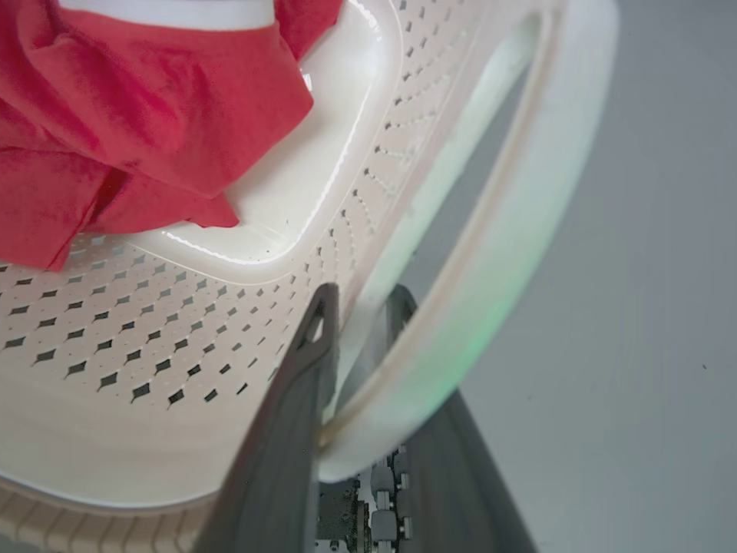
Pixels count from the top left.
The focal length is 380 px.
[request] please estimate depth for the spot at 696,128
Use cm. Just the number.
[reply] 36.9
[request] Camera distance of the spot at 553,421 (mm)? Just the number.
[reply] 422
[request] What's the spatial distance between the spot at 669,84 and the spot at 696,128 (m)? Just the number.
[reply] 0.052
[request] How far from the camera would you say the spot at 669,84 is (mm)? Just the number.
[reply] 360
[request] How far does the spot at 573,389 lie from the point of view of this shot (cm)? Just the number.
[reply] 41.6
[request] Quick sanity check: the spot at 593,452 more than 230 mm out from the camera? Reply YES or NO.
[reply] YES
